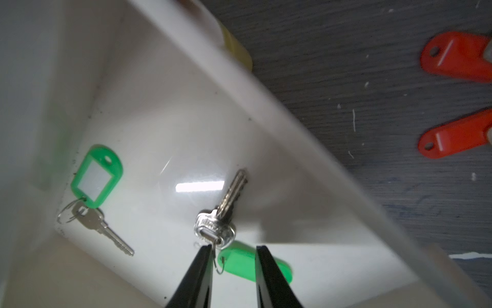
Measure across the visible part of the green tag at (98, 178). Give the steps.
Physical size ≈ 2.4 cm
Endpoints: (80, 165), (113, 188)
Apparent size = √((113 − 80)² + (188 − 165)²) = 40 px
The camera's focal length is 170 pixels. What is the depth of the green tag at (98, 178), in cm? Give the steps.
Depth = focal length × physical size / apparent size = 170 × 2.4 / 40 = 10.2 cm
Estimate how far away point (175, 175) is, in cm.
9.8
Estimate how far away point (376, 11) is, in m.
0.110
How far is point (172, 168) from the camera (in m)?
0.097
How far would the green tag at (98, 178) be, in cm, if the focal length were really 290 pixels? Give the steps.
Depth = focal length × physical size / apparent size = 290 × 2.4 / 40 = 17.4 cm
